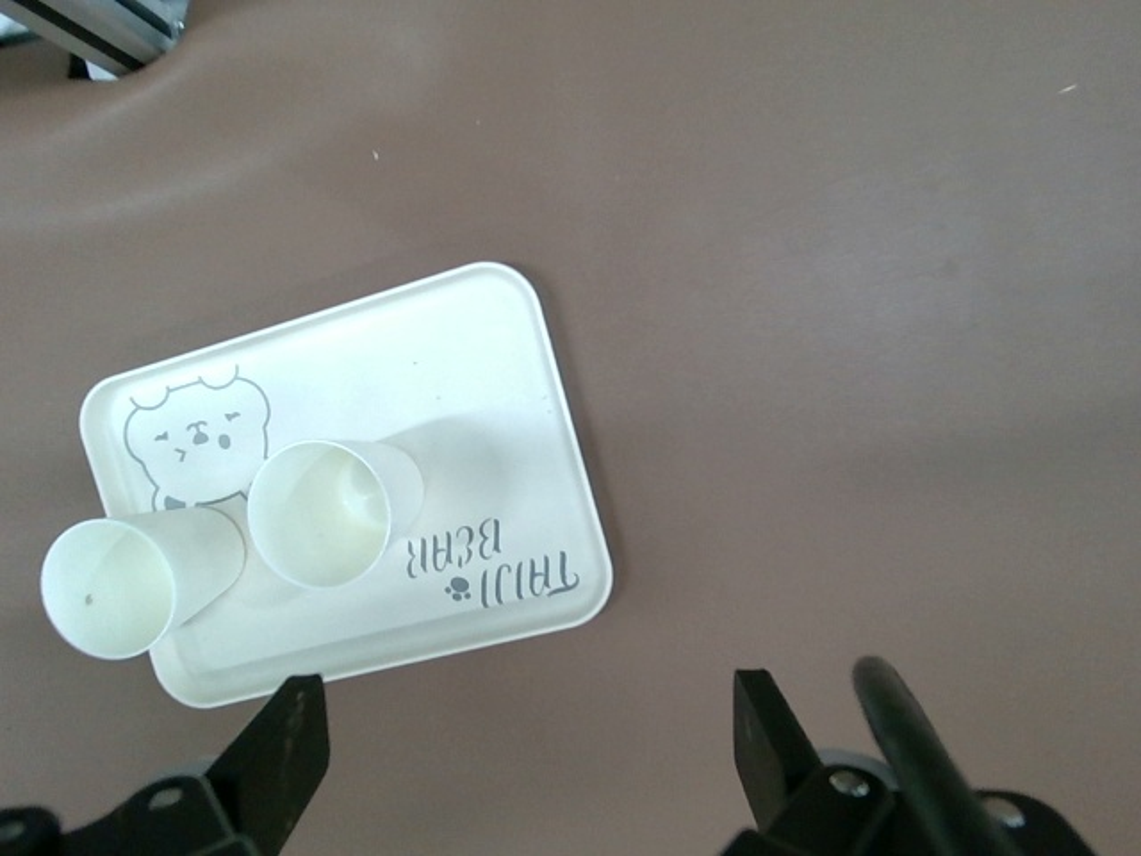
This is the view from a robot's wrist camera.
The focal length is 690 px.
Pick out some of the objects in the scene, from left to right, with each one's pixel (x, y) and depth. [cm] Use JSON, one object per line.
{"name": "white cup", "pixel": [111, 589], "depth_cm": 38.1}
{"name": "white cup", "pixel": [323, 514], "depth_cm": 39.3}
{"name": "white rectangular tray", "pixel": [455, 370], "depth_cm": 41.4}

